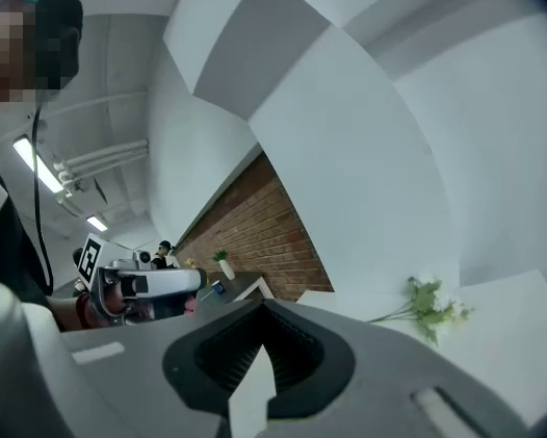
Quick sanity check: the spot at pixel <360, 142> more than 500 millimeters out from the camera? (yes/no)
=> no
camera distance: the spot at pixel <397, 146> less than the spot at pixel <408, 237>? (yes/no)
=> yes
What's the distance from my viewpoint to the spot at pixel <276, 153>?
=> Approximately 506 millimeters.
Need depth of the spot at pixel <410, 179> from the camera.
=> Roughly 293 millimeters from the viewpoint.
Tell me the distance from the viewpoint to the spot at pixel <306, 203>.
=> The spot at pixel <306, 203> sits about 502 millimeters away.
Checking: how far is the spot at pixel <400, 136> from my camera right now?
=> Looks like 274 millimeters.
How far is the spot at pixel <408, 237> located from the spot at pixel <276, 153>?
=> They're about 462 millimeters apart.
